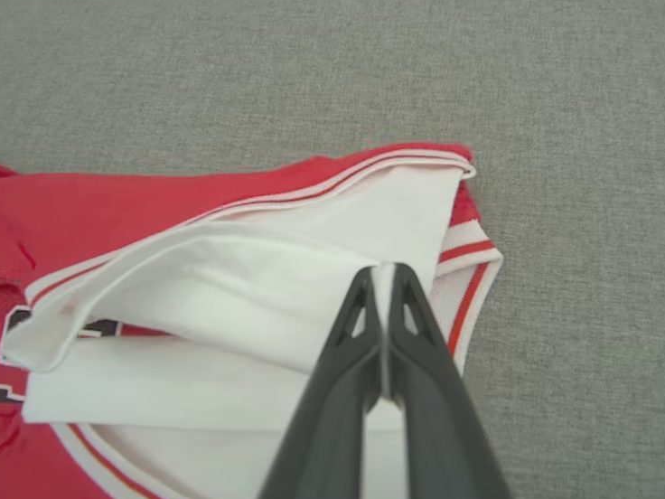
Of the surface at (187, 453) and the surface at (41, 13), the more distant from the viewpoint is the surface at (41, 13).
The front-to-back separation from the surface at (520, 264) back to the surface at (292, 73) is 58 millimeters.
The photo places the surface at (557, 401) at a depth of 152 millimeters.
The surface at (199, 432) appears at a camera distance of 160 millimeters.
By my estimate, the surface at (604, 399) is 149 millimeters from the camera.
